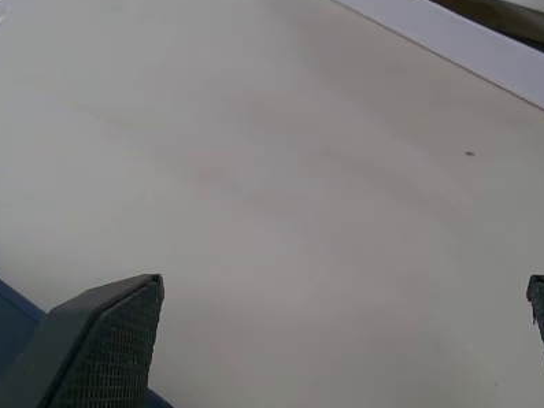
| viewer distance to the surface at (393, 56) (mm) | 251 |
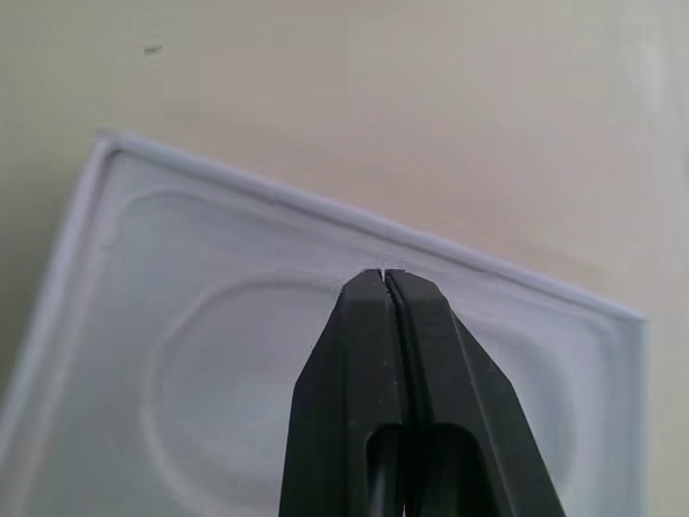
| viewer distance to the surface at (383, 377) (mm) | 62 |
